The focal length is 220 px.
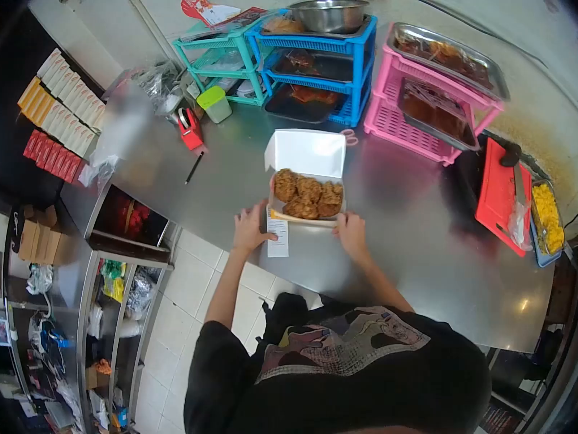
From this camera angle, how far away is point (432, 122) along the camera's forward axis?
0.404 metres

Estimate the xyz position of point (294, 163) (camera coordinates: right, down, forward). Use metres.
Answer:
(0.015, -0.138, 0.565)

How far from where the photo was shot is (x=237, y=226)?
558 mm

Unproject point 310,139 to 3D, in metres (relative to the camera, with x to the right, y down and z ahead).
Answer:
(0.053, -0.191, 0.524)

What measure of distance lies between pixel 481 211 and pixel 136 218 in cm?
170.6

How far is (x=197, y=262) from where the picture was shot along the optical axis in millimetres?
1466

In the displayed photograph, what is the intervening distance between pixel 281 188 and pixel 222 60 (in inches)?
22.34

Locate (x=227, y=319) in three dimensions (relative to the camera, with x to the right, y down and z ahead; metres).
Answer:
(-0.121, 0.200, 0.392)

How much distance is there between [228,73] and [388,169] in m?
0.616

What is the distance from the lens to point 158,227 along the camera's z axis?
1.554m

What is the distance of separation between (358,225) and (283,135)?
287mm

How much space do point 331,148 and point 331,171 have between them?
0.192 ft

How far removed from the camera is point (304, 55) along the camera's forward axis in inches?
22.78

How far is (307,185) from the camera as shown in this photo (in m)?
0.549

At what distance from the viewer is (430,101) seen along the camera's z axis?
41.9 centimetres

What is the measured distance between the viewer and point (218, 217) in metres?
1.128

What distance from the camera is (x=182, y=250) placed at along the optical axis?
4.814 ft

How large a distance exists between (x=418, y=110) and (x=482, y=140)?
0.389 meters
